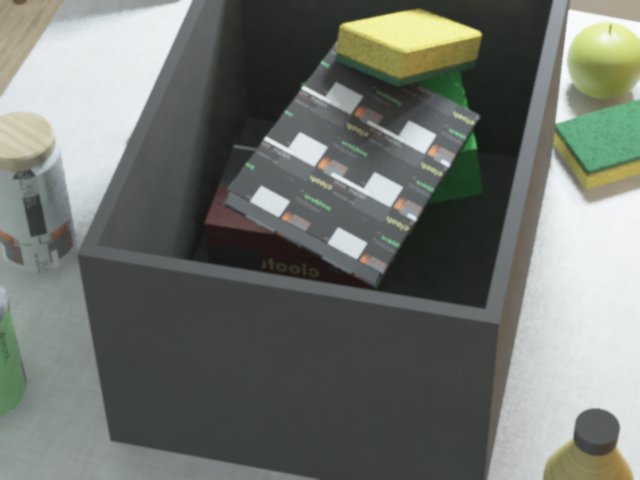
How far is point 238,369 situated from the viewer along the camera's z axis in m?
1.235

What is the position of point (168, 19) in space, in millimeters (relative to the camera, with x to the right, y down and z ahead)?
(-154, -224, 1704)

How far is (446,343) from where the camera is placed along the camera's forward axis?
1.159 metres

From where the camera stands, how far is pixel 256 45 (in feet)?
5.014

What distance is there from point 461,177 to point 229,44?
0.810ft

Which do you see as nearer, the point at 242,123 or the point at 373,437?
the point at 373,437

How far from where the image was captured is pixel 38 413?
1.363m

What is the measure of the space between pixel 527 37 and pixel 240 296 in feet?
1.380

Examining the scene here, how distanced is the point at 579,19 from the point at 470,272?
1.212 feet

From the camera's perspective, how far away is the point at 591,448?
110.2cm

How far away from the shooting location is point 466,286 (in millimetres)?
1446

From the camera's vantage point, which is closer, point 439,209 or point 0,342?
point 0,342

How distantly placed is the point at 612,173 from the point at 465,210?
0.458 ft

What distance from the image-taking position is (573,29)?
1684mm

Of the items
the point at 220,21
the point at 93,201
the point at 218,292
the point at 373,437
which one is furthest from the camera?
the point at 93,201

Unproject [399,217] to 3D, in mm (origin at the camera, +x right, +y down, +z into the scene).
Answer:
(61, -17, 1279)

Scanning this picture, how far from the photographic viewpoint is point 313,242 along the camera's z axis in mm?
1257

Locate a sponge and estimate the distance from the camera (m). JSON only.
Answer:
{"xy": [407, 47], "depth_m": 1.321}
